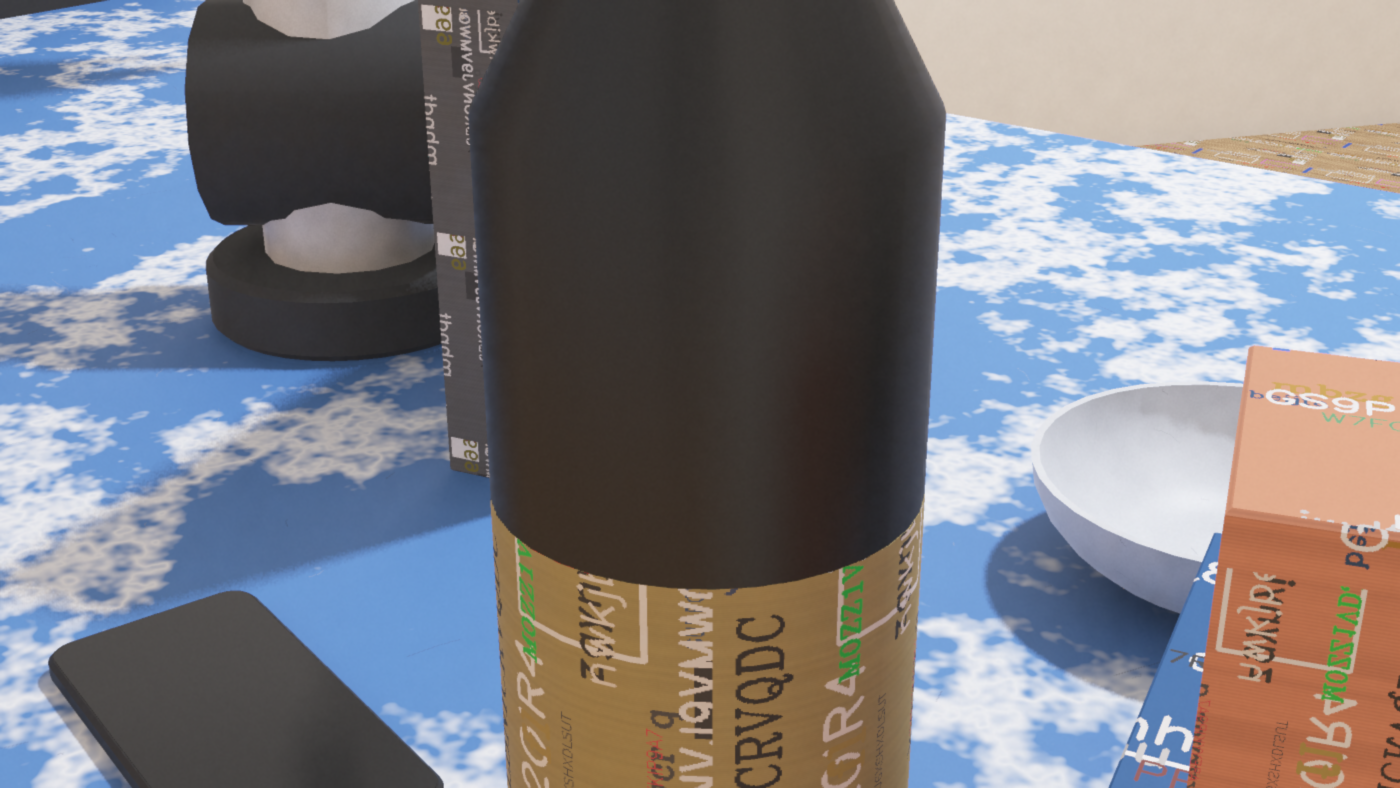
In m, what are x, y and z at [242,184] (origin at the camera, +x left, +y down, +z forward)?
(0.213, -0.097, 0.785)

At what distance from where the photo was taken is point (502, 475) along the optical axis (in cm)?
32.2

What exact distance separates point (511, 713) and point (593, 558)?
2.20 inches

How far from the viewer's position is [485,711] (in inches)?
21.19

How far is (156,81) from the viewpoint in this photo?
132.0 centimetres

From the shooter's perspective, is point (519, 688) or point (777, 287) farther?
point (519, 688)

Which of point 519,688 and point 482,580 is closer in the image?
point 519,688

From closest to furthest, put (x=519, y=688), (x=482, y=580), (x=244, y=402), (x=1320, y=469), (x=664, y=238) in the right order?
(x=1320, y=469), (x=664, y=238), (x=519, y=688), (x=482, y=580), (x=244, y=402)

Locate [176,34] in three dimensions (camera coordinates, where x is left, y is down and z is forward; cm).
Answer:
(45.9, -31.5, 148.0)

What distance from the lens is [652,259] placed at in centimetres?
28.0

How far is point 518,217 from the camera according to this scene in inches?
11.45

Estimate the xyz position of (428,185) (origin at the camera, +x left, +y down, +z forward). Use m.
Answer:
(0.126, -0.097, 0.787)

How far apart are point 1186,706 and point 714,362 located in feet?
0.659

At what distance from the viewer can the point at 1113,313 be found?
857 millimetres

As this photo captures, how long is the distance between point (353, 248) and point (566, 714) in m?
0.519

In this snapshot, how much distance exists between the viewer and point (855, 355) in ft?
0.967

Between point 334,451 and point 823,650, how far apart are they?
435 millimetres

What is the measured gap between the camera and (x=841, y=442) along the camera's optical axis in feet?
0.984

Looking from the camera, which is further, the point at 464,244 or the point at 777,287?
the point at 464,244

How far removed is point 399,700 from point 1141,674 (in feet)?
0.796

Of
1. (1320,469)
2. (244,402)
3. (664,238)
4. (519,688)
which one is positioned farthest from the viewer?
(244,402)

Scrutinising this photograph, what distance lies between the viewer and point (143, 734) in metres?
0.513

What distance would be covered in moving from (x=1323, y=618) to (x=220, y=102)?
2.131 feet
